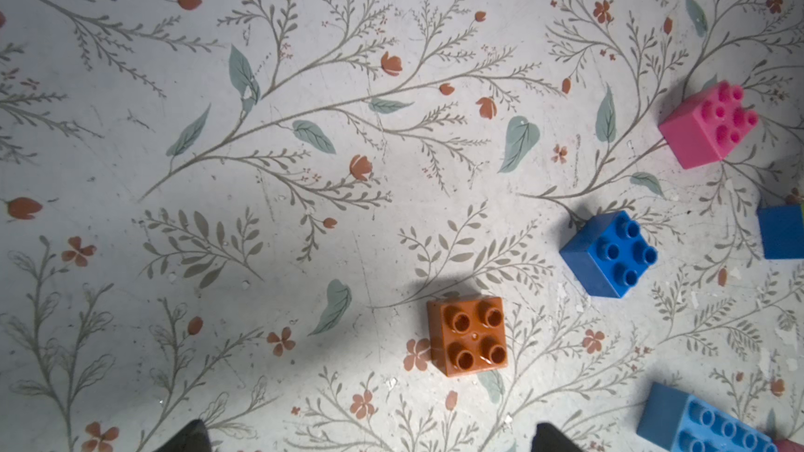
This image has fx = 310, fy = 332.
Operator: If the blue brick at (x=682, y=423) rolls and bumps the orange brick at (x=468, y=336), does the orange brick at (x=468, y=336) get pushed left or right as the camera sees it?
Robot: left
Operator: As the wrist camera sees it, which direction, right or left, takes the gripper away from contact with the blue brick at (x=682, y=423)?
Robot: left
Operator: In top-left-origin pixel coordinates, would checking whether the y of the orange brick at (x=468, y=336) exceeds the y of the pink brick at (x=706, y=127) return true?
Robot: yes
Operator: If this image were mirrored left-to-right, would the pink brick at (x=706, y=127) then be to the left or right of the orange brick at (x=468, y=336)?
Robot: left
Operator: To push the pink brick at (x=706, y=127) off the nearer of the photo's left and right edges, which side of it do I poke, left or right?
Robot: left
